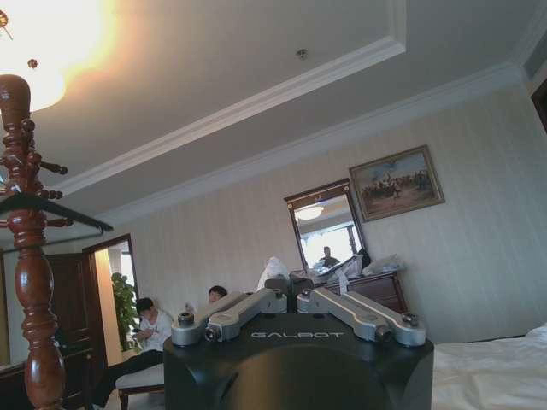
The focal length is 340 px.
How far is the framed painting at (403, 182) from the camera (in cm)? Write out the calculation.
Physical span ≈ 79.2 cm
Edge pixels: (357, 196), (435, 173)
Span in the image = √((435 − 357)² + (196 − 173)²) = 81 px
Depth = focal length × physical span ÷ span in the image = 340 × 79.2 ÷ 81 = 332.4 cm
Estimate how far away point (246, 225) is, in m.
4.050
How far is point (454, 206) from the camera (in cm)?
323.0
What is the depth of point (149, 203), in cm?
464.7
